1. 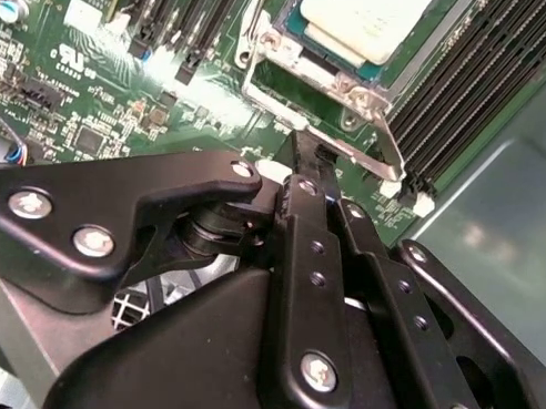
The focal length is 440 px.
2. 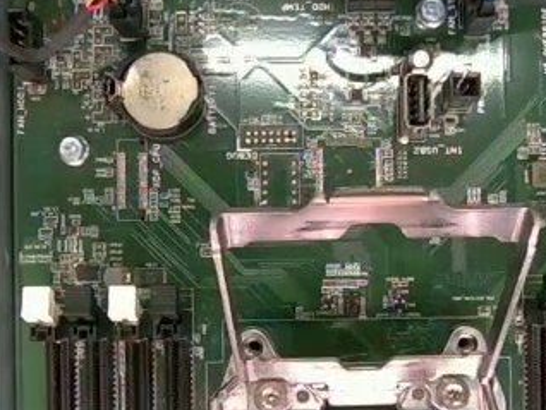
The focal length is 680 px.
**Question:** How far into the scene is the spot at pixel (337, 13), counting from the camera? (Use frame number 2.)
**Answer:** 7.3 inches

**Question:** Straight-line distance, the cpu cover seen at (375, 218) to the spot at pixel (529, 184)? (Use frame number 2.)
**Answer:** 1.7 inches

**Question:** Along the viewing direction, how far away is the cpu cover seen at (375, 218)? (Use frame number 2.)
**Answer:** 7.0 inches

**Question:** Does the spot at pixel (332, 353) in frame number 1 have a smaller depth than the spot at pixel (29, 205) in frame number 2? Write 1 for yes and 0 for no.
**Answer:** 1

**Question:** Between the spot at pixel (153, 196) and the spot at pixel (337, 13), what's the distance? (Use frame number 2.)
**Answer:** 2.7 inches

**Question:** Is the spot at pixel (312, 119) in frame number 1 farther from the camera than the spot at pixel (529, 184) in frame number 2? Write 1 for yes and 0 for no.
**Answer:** 1

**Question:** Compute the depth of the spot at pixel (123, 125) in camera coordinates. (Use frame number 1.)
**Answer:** 8.1 inches

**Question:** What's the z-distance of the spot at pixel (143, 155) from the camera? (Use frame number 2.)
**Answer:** 7.2 inches

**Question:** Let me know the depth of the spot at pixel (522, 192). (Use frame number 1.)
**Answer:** 7.1 inches

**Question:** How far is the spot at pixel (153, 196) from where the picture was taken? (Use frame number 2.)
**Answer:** 7.2 inches

